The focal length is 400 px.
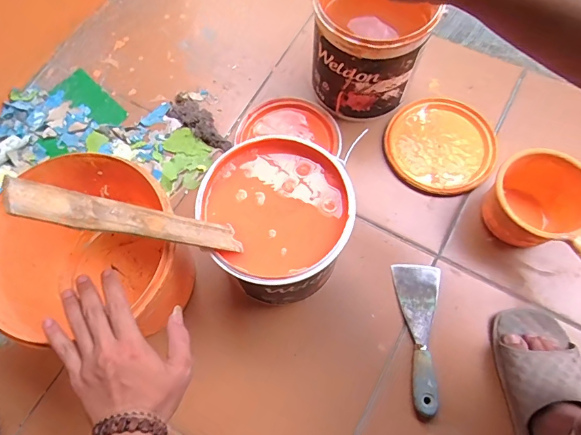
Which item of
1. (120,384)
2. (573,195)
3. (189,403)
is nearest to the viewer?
(120,384)

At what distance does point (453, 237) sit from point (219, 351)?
1.296 feet

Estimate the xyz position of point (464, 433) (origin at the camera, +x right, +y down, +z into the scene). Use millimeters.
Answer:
(227, 284, 532)

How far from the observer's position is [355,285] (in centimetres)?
60.0

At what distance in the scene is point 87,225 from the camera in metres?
0.318

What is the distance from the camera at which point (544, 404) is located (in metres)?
0.492

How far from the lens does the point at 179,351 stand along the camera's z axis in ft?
1.185

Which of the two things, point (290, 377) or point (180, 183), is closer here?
point (290, 377)

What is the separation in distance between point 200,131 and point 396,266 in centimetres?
39.0

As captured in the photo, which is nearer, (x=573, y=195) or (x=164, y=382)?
(x=164, y=382)

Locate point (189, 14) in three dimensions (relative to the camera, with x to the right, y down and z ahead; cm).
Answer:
(-20.4, -40.6, 79.8)

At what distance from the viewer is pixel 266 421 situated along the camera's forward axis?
21.68 inches

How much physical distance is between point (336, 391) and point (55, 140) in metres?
0.629

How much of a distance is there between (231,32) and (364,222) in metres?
0.464

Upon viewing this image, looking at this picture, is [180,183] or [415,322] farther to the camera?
[180,183]

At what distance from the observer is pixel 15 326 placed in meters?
0.417

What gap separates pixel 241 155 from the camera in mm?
489

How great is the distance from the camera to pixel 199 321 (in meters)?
0.573

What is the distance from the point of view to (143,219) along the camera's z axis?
37.1cm

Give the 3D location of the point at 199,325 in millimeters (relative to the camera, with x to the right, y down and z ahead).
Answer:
(-131, 156, 572)

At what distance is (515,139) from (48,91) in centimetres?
86.5

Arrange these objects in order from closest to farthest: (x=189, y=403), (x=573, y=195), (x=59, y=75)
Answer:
(x=189, y=403), (x=573, y=195), (x=59, y=75)

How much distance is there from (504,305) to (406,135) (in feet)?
0.997
